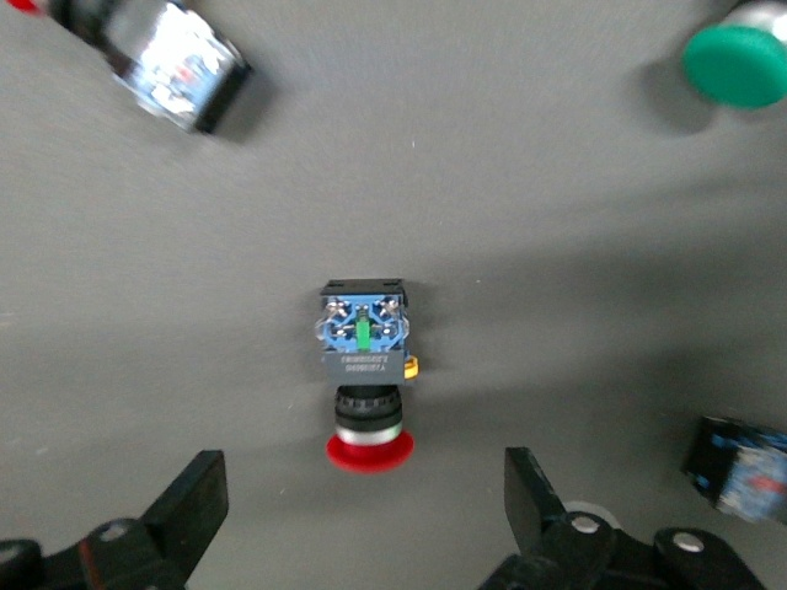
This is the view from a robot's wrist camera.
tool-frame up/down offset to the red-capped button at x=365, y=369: 3 centimetres up.
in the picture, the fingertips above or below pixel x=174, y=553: Above.
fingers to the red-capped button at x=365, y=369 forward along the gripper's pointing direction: 4 centimetres.
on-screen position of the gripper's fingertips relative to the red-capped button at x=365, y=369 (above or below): Below.
